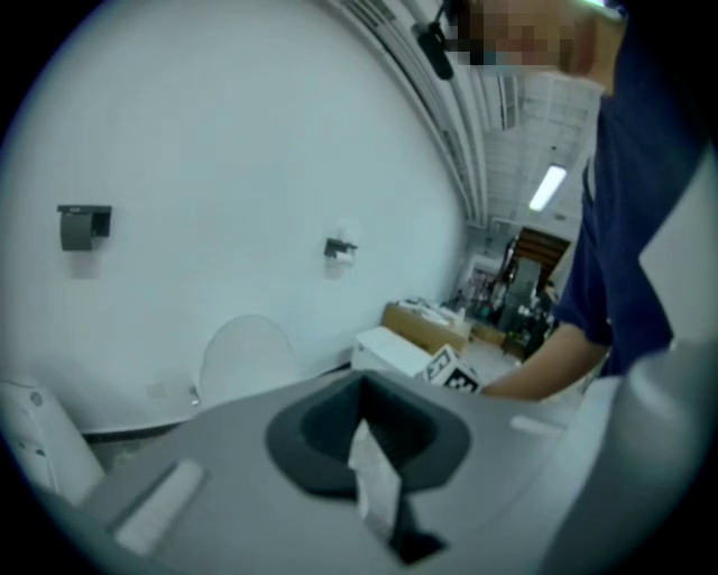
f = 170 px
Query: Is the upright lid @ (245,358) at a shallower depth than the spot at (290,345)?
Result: Yes.
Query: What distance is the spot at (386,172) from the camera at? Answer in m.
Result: About 1.073 m.
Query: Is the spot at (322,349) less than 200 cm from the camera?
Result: Yes.
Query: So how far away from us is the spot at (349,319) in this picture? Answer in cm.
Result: About 125.2 cm.
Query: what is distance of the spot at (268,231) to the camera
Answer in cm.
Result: About 65.7 cm.
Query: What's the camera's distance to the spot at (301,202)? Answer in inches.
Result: About 28.4 in.
